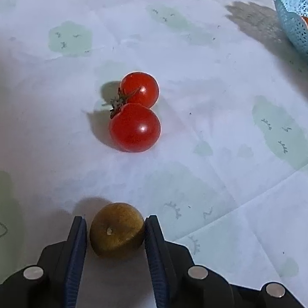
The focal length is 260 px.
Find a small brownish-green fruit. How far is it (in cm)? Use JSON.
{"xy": [116, 230], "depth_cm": 11.0}
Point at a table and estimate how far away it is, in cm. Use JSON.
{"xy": [244, 174], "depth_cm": 14.9}
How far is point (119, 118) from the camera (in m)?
0.143
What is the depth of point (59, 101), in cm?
17.7
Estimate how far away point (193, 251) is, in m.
0.123
